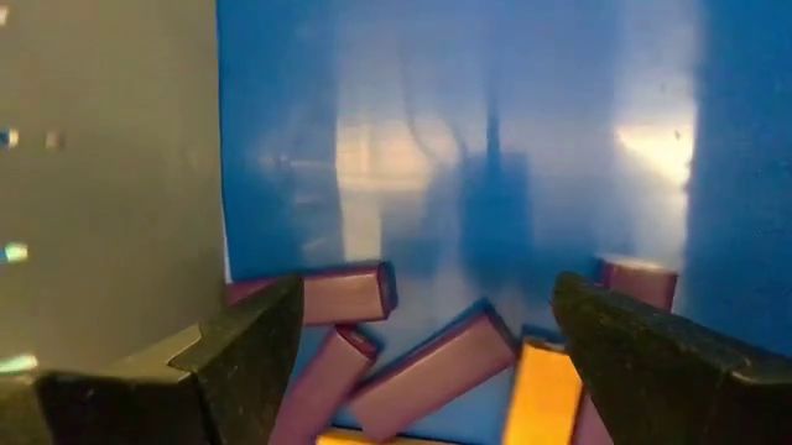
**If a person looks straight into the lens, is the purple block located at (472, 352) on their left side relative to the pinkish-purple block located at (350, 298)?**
yes

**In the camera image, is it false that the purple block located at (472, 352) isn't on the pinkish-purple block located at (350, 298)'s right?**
yes

